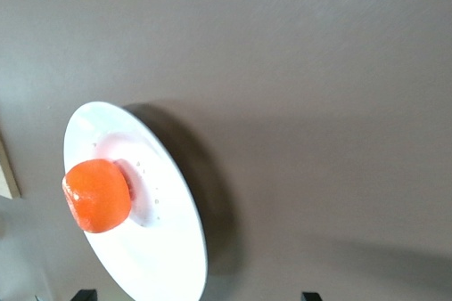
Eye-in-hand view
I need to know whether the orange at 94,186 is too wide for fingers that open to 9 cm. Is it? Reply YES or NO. NO
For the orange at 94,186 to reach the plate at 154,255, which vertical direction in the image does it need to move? down
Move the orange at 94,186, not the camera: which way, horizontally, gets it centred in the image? right
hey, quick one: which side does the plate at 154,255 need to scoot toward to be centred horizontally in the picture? right
